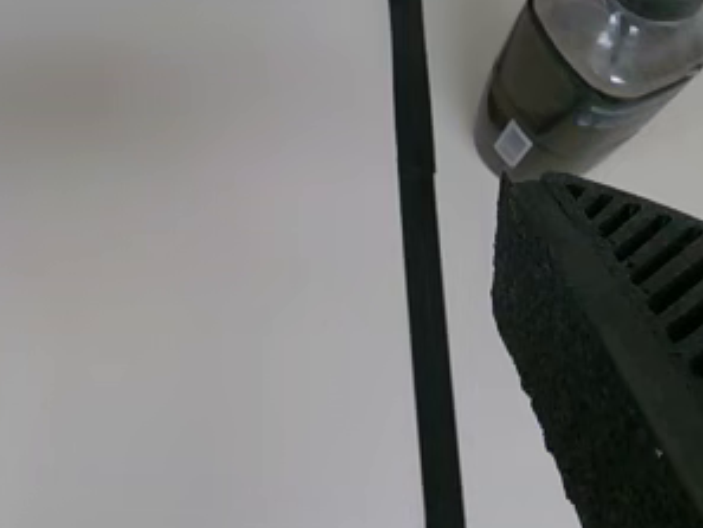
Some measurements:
The estimated depth of the point at 344,74 from the camera is 48.9 centimeters.
The estimated depth of the point at 370,174 from the camera is 47.3 centimeters.
The estimated depth of the point at 476,240 from the camera is 47.1 centimeters.
The estimated depth of the point at 15,245 from the camera is 43.5 centimeters.
